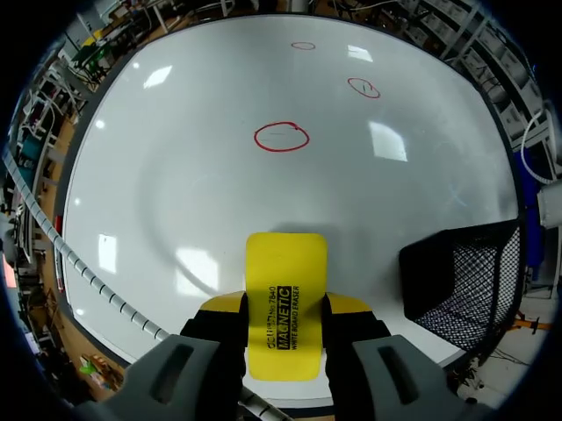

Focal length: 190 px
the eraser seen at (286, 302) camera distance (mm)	95
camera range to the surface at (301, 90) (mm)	157
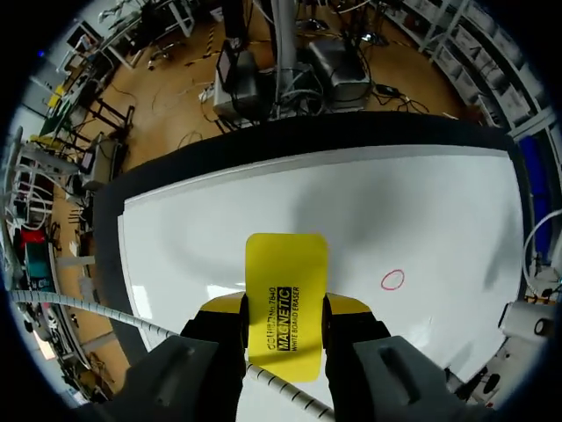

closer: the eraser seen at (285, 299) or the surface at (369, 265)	eraser seen at (285, 299)
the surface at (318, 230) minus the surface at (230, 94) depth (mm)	-514
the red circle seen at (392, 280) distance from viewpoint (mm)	181
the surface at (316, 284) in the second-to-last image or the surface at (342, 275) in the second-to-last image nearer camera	surface at (316, 284) in the second-to-last image
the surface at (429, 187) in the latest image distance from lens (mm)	188
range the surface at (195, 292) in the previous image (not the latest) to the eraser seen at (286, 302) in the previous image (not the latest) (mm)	81
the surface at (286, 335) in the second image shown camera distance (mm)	90
